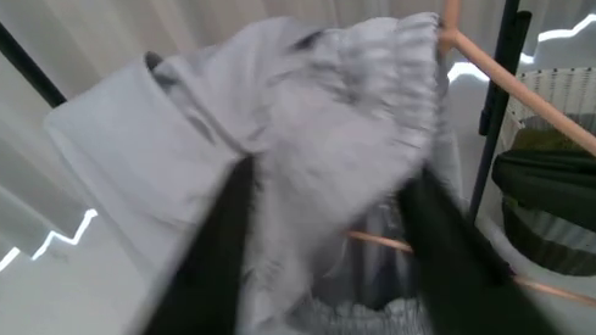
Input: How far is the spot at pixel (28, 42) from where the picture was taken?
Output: 1.02 m.
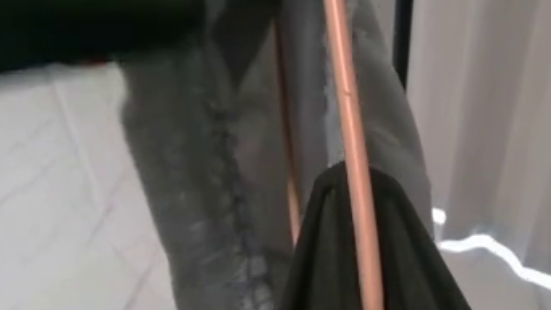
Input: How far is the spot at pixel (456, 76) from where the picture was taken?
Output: 1.32 m.
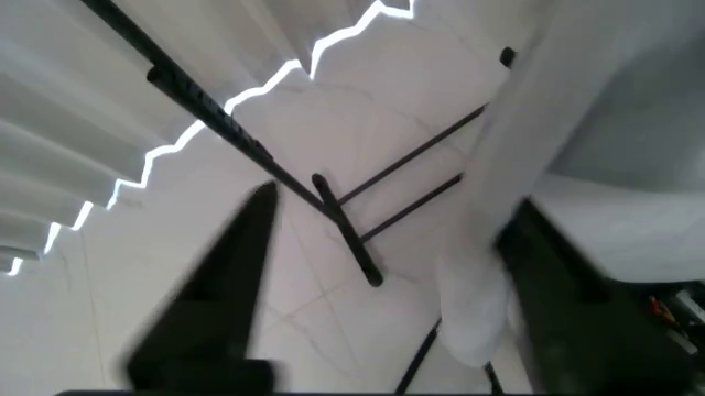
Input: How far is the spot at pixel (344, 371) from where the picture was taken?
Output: 0.97 m.
